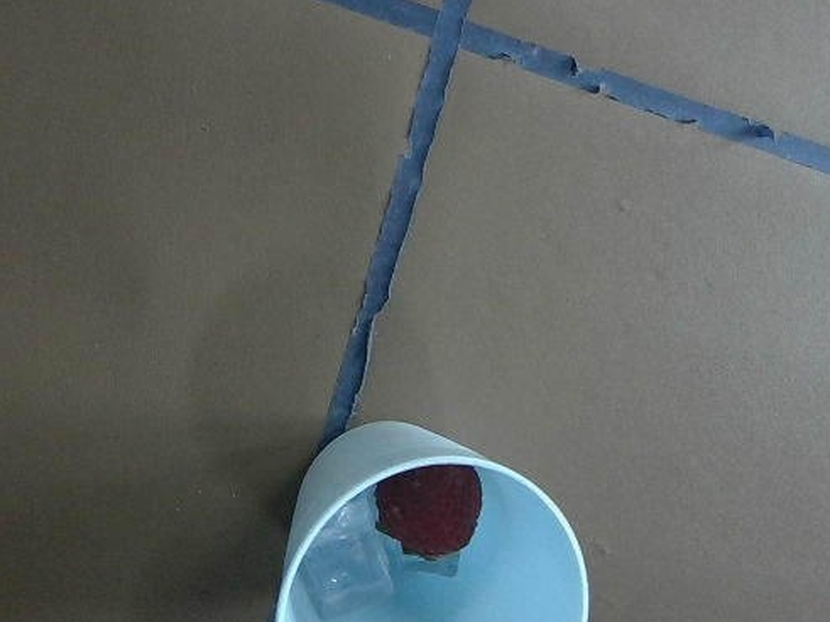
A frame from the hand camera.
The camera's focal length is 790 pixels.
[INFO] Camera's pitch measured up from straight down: 13°
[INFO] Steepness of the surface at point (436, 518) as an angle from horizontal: 18°
